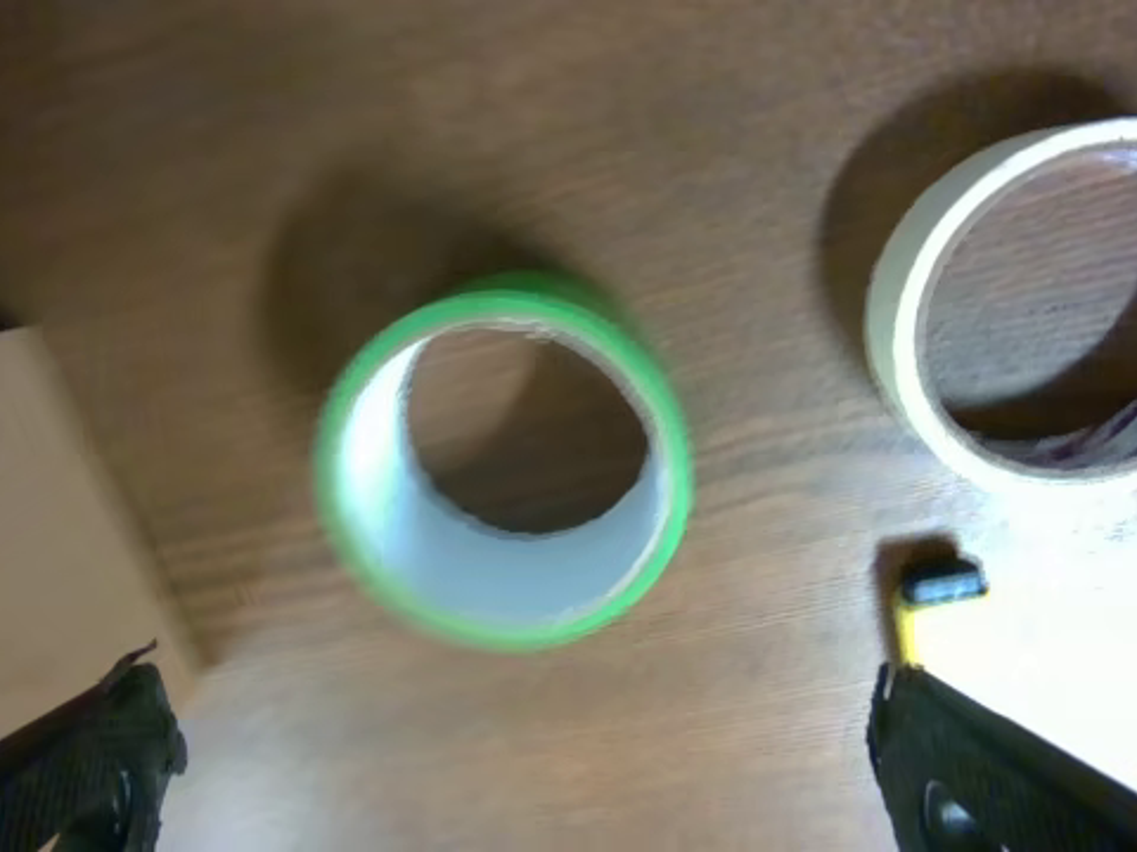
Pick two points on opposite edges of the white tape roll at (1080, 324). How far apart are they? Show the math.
Physical size ≈ 8.9 cm
Edges: (1080, 126), (1080, 483)
Size in the image = 483 − 126 = 357 px
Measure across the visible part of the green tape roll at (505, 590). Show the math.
Physical size ≈ 9.0 cm
Edges: (422, 307), (585, 633)
Size in the image = √((585 − 422)² + (633 − 307)²) = 364 px
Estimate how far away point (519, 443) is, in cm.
23.4
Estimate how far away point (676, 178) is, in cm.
20.6
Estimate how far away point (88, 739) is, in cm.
7.6
